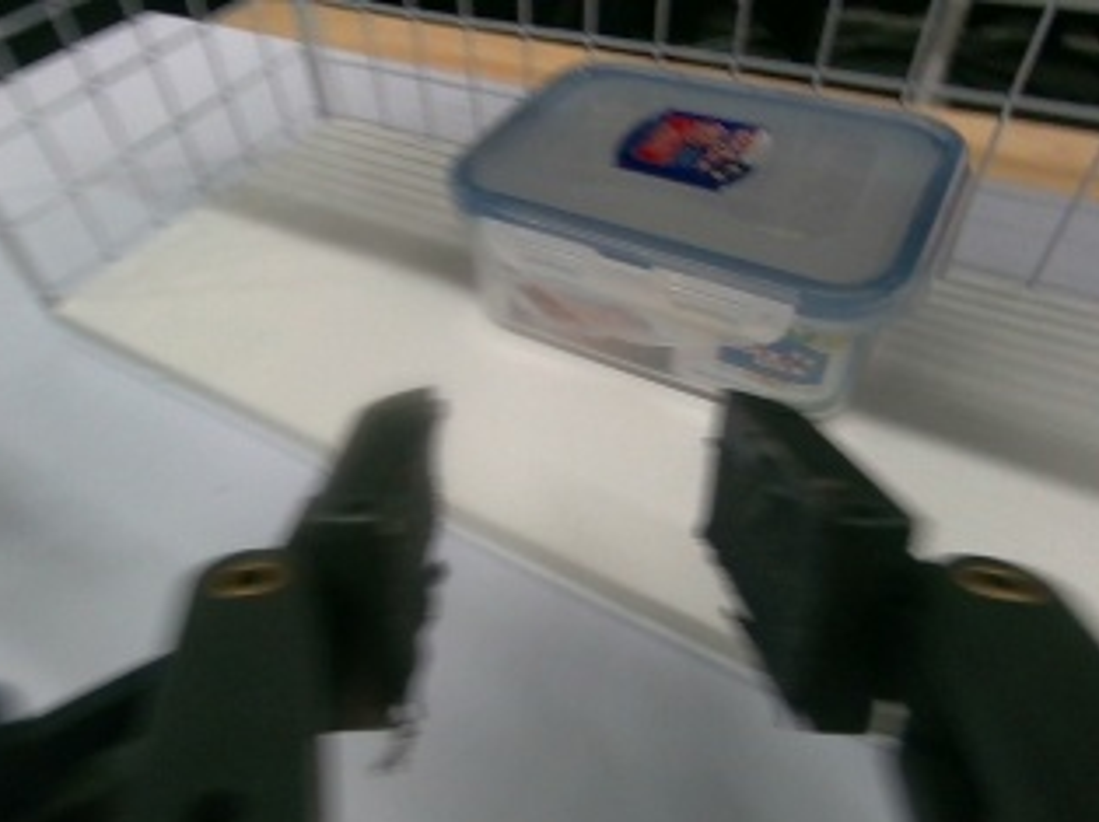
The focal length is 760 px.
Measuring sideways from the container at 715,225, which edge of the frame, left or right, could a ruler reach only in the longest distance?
left
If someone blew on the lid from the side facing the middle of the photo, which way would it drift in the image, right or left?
right
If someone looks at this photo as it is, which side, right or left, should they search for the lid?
right
